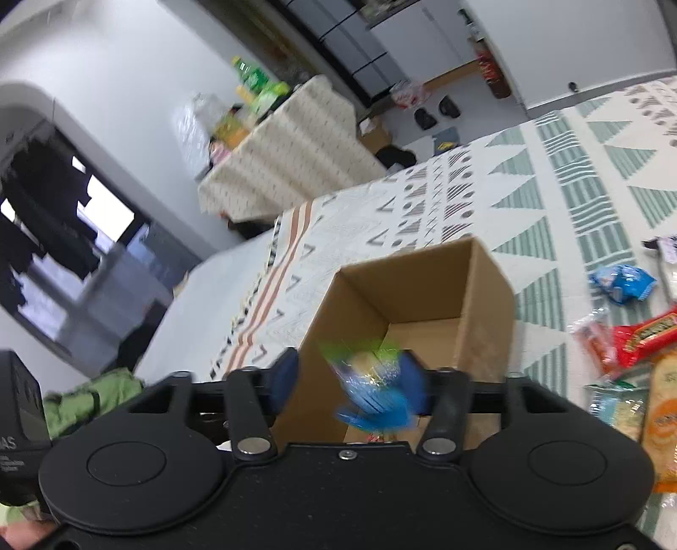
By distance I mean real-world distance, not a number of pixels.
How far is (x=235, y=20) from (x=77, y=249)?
2.702 meters

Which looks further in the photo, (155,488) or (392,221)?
(392,221)

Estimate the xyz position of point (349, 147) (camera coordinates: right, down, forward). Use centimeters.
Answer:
(0.6, -38.7, 88.3)

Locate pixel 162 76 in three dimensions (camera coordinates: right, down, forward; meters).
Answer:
(-1.097, -1.196, 1.346)

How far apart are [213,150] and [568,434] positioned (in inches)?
52.15

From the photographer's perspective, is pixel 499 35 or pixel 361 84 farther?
pixel 361 84

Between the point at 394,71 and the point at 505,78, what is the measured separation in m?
1.688

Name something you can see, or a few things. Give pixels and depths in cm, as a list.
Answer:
- blurred blue-green snack packet (372, 389): 12.7 cm

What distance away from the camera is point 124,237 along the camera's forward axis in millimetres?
2331

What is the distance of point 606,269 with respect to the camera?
200 millimetres

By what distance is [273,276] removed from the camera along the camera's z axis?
0.690 meters

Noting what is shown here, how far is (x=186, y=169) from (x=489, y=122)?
1.677 m

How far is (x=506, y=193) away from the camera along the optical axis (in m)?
0.373

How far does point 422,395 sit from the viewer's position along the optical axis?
88 mm

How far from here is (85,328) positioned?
1955 mm

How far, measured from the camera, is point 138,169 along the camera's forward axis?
134.7 cm

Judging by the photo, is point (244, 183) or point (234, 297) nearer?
point (234, 297)

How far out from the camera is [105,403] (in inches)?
23.99
